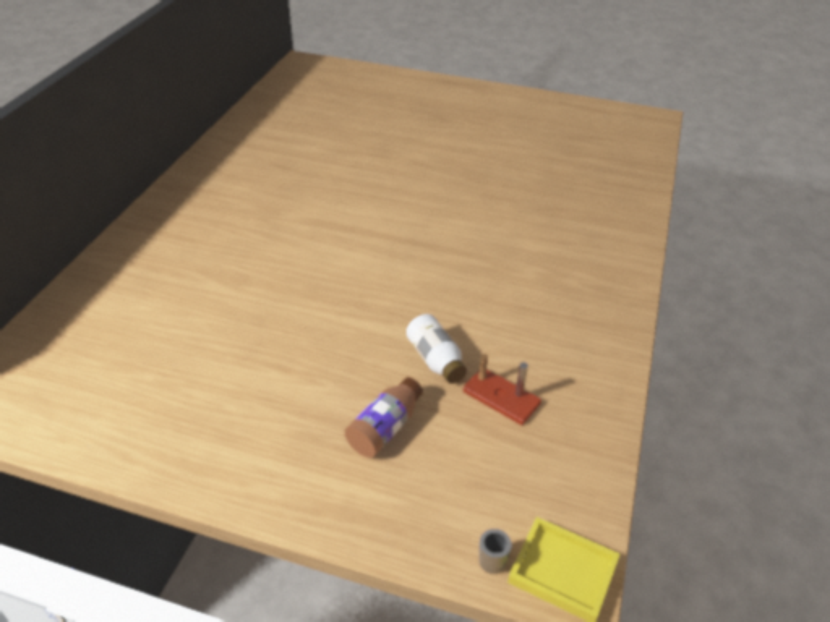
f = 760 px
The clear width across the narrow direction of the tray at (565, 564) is 0.066 m.
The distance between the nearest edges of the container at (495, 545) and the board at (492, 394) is 0.171 m.
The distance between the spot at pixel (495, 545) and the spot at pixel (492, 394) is 0.211 m.
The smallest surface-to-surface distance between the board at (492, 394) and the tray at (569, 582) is 0.135 m.
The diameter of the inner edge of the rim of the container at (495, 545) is 0.023 m.
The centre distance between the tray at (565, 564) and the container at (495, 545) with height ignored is 0.073 m.
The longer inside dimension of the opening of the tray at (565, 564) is 0.081 m.
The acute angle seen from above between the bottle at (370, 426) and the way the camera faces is 35 deg.
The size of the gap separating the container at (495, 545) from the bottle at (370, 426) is 0.160 m.
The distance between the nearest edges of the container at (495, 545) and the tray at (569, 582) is 0.008 m.
